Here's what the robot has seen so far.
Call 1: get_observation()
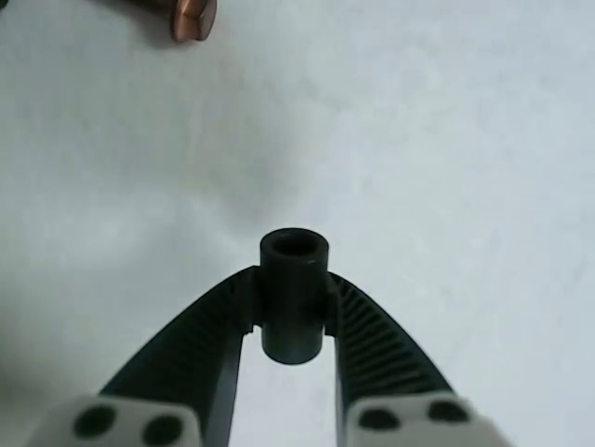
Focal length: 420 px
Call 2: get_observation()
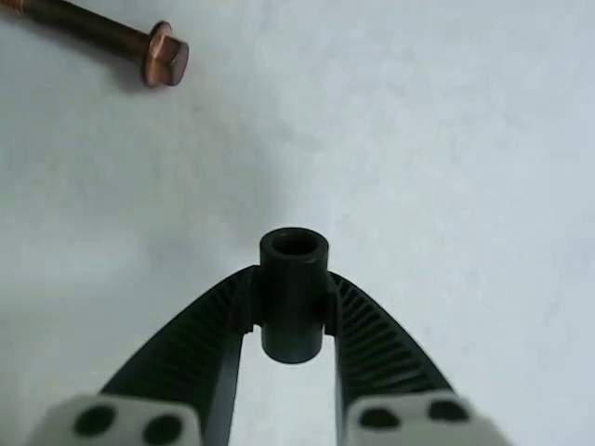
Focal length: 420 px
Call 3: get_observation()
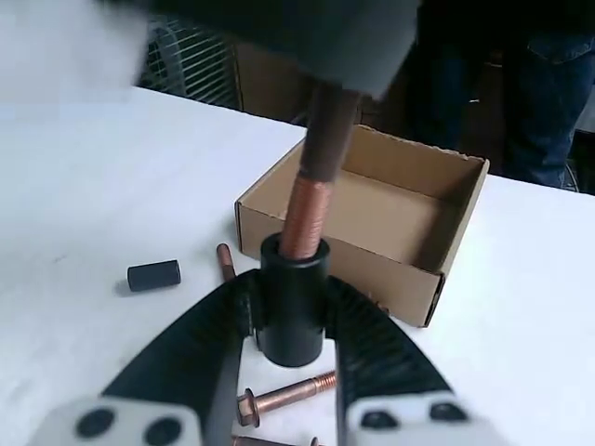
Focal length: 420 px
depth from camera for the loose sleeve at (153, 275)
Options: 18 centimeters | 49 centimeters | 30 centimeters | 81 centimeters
30 centimeters
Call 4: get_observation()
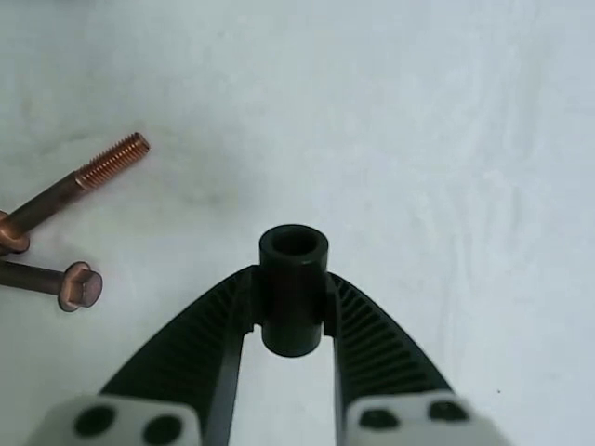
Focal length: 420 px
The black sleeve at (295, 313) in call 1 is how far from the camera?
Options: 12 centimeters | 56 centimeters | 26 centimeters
12 centimeters
